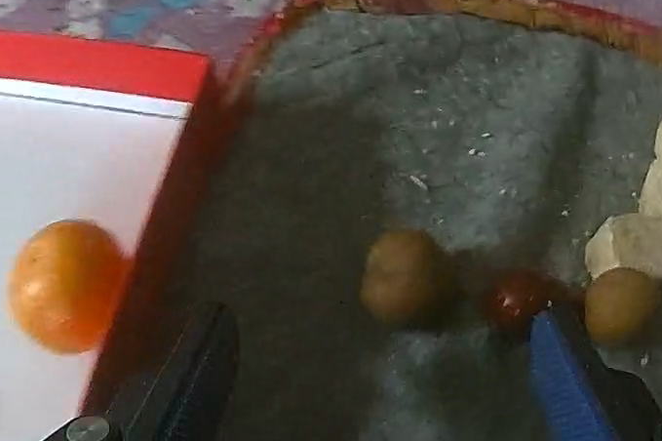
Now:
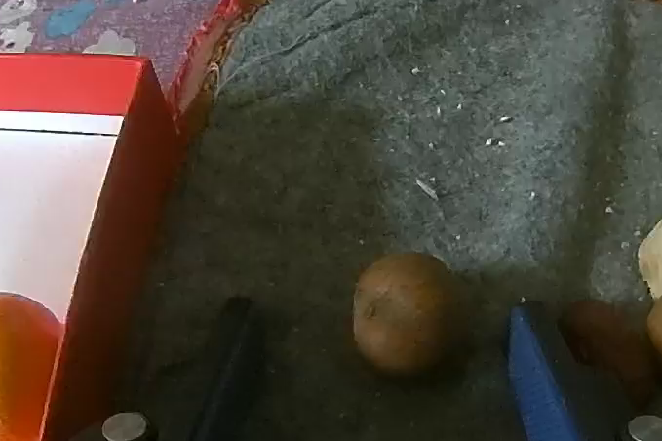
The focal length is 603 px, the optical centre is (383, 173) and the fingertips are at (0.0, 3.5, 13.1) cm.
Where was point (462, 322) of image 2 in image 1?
[441, 285]
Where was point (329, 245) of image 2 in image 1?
[339, 218]
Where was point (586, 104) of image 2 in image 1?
[553, 129]
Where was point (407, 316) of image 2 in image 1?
[401, 278]
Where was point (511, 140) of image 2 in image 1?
[489, 152]
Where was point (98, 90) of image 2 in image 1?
[166, 78]
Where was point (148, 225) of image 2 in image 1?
[196, 191]
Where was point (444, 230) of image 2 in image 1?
[430, 214]
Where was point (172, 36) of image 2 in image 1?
[221, 45]
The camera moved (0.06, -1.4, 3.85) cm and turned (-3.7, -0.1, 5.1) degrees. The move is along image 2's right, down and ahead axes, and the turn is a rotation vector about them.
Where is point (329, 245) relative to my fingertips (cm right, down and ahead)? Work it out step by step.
Same point in image 1: (339, 218)
Lens distortion: small
With the camera's turn undone = (339, 218) rotated by (3.7, 0.1, -5.1) degrees = (343, 183)
Disparity in y = 183 − 245 = -62 px
Pixels from centre = 183 − 173 = 10 px
Depth = (focal length × move down − pixels from centre × move ahead) / disparity = (603 × (-1.4) − 10 × 3.85) / (-62) = (-844.2 − 38.5) / (-62) = -882.7 / (-62) = 14.2 cm
Right of the camera = (x − centre x) × depth / focal length = (329 − 383) × 14.2 / 603 = -1.3 cm
Down from the camera = (y − centre y) × depth / focal length = (245 − 173) × 14.2 / 603 = 1.7 cm
From the fingertips = (right, down, depth) − fingertips = (-1.3, 1.7, 14.2) − (0.0, 3.5, 13.1) = (-1.3, -1.8, 1.1) cm
If I closed now, would that point be between the fingertips? no
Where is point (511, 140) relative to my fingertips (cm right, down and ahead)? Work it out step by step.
Same point in image 1: (489, 152)
Lens distortion: small
With the camera's turn undone = (489, 152) rotated by (3.7, 0.1, -5.1) degrees = (487, 103)
Disparity in y = 103 − 140 = -37 px
Pixels from centre = 103 − 173 = -70 px
Depth = (focal length × move down − pixels from centre × move ahead) / disparity = (603 × (-1.4) − (-70) × 3.85) / (-37) = (-844.2 − (-269.5)) / (-37) = -574.7 / (-37) = 15.5 cm
Right of the camera = (x − centre x) × depth / focal length = (511 − 383) × 15.5 / 603 = 3.3 cm
Down from the camera = (y − centre y) × depth / focal length = (140 − 173) × 15.5 / 603 = -0.8 cm
From the fingertips = (right, down, depth) − fingertips = (3.3, -0.8, 15.5) − (0.0, 3.5, 13.1) = (3.3, -4.3, 2.4) cm
If I closed now, would that point be between the fingertips? no
